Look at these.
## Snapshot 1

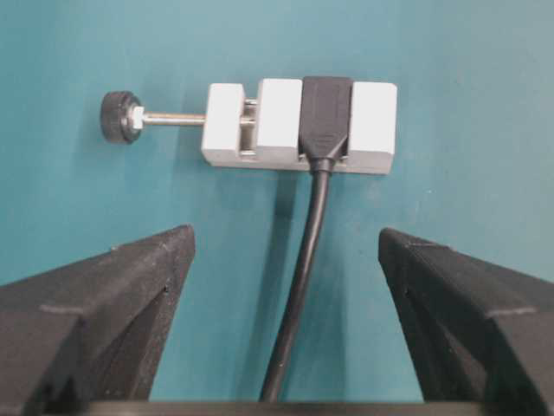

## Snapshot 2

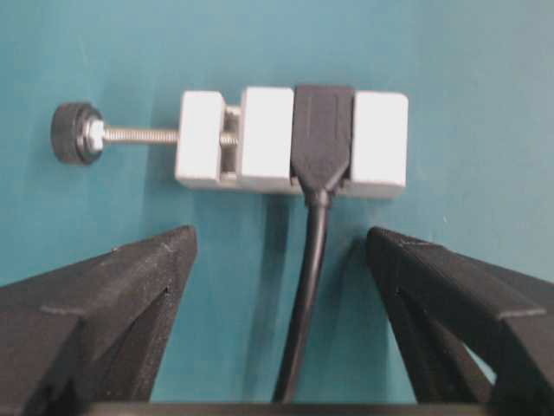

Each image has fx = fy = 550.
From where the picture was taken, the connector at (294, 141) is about 5.8 inches away.
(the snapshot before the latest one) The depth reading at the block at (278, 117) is 7.1 inches.
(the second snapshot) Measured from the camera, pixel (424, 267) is 4.7 inches away.
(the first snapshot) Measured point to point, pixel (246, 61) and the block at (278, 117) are 1.9 inches apart.
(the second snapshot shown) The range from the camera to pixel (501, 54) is 6.8 inches.
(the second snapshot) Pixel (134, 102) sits 7.1 inches from the camera.
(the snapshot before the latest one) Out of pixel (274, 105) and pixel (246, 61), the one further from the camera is pixel (246, 61).
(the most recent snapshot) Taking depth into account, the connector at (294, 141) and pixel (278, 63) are 1.7 inches apart.
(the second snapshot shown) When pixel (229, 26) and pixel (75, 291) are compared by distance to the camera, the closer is pixel (75, 291).
